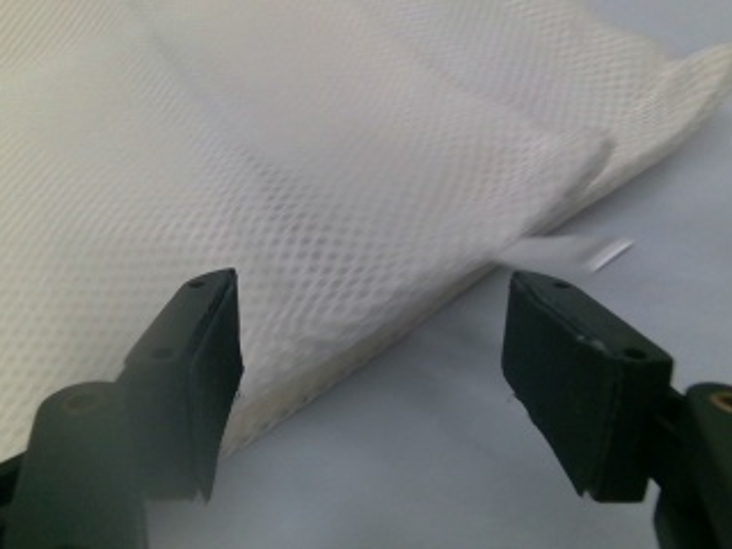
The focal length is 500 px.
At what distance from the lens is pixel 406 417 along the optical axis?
0.136 metres

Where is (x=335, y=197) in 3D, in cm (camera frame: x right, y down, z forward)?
(-1.0, -2.5, 16.1)

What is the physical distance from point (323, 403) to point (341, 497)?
0.024 metres

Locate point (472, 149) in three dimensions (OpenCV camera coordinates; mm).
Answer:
(36, -43, 174)

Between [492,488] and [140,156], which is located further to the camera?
[140,156]

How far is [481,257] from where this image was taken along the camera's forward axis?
141 mm

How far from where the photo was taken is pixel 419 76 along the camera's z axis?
0.658ft

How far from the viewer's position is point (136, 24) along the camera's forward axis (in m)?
0.229

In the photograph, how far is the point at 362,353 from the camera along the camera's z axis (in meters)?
0.136

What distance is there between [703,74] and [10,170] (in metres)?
0.257

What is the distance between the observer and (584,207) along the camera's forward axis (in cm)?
17.1

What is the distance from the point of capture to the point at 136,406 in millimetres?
65

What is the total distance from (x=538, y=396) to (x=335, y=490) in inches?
2.53

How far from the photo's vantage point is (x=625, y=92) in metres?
0.192

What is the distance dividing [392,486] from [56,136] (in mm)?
183

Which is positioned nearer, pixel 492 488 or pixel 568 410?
pixel 568 410

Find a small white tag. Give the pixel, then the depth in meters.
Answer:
(586,248), 0.164 meters

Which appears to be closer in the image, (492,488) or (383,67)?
(492,488)
